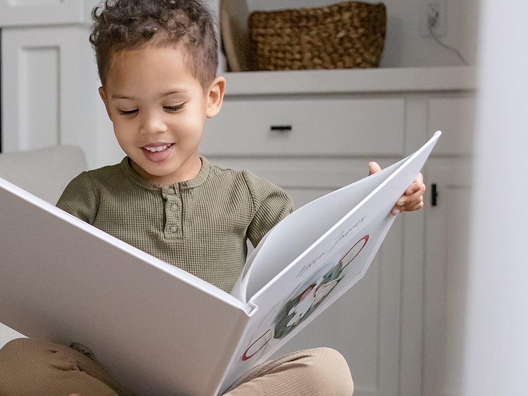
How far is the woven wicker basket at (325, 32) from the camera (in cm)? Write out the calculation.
Edges: (249, 39), (385, 33)
Real size ≈ 33.4 cm
Size in the image = √((385 - 249)² + (39 - 33)²) = 136 px
Focal length ≈ 1060 px
Distance = focal length × real size / size in the image = 1060 × 33.4 / 136 = 260.3 cm
